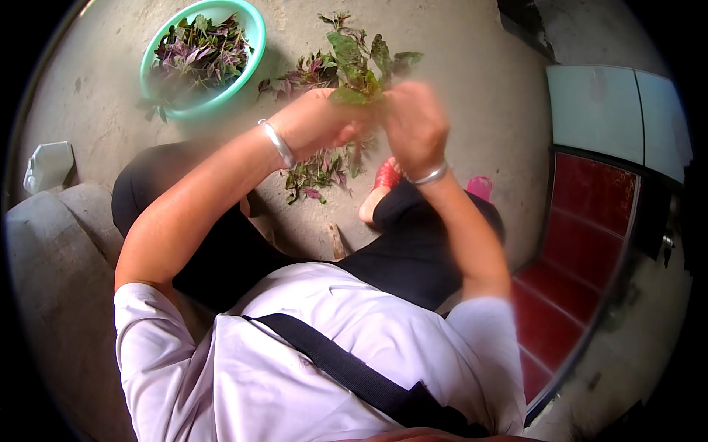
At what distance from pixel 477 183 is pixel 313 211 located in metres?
0.673

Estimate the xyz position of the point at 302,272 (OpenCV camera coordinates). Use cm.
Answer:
(-7.4, 8.0, 32.6)

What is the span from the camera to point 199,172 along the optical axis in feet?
0.551

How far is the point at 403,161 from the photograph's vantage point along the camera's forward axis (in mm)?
257

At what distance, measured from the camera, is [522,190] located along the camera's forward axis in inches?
40.03

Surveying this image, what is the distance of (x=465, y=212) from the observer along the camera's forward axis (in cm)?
27.3

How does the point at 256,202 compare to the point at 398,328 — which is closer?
the point at 398,328

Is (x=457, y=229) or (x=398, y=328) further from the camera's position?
(x=457, y=229)

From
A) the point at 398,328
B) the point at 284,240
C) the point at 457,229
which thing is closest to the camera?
the point at 398,328

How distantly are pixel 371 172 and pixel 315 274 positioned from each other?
47.4cm

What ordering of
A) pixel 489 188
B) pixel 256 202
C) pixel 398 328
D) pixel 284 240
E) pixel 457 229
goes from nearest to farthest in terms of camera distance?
pixel 398 328
pixel 457 229
pixel 256 202
pixel 284 240
pixel 489 188

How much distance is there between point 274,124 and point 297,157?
0.139 feet

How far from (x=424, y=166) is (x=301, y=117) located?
147mm

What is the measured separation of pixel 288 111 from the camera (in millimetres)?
185

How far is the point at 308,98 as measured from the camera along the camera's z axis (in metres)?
0.192

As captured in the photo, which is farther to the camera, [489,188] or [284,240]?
[489,188]

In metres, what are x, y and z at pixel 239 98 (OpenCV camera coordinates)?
(-0.315, -0.334, 0.508)

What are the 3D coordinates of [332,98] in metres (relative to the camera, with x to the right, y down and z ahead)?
(-0.018, -0.111, 0.187)

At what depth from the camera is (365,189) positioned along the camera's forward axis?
728 millimetres

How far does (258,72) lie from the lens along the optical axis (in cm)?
50.3

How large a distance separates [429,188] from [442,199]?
2.2 centimetres

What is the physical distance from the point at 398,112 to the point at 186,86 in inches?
21.03

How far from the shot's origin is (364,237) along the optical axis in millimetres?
764
